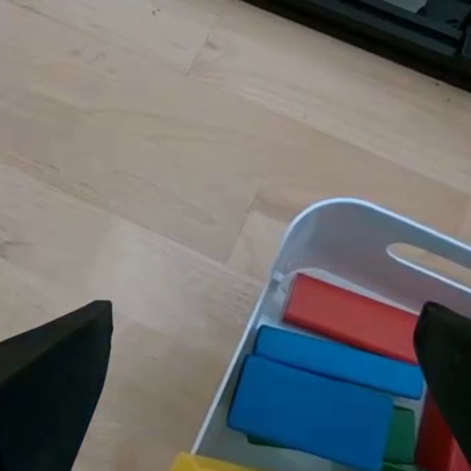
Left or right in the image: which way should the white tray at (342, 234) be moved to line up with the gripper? left
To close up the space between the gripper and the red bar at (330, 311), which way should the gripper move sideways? right
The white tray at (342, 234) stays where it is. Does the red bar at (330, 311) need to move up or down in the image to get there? up
